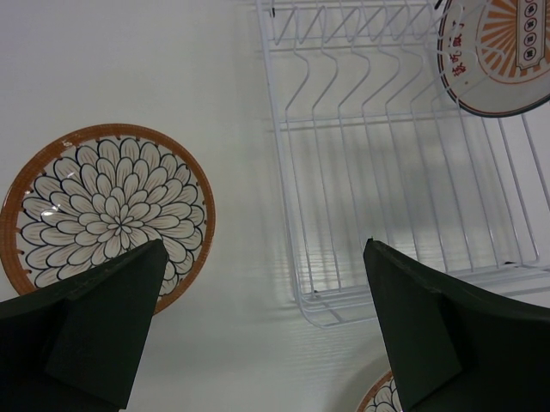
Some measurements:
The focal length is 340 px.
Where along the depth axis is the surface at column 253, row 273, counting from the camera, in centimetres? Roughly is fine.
36

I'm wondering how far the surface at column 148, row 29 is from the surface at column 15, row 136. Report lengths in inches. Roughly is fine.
8

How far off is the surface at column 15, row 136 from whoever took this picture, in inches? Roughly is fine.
14

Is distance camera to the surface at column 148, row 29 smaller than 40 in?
yep

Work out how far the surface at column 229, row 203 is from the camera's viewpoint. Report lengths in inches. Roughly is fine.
15

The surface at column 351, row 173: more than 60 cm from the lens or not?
nope

